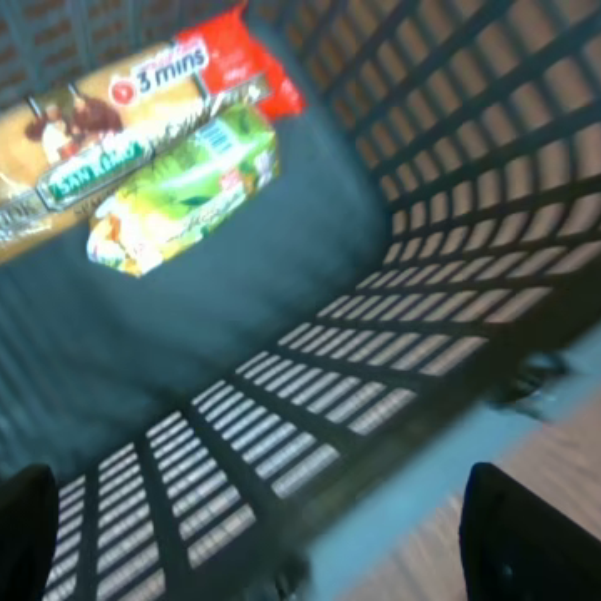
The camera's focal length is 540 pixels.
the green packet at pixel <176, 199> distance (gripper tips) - 0.273 metres.
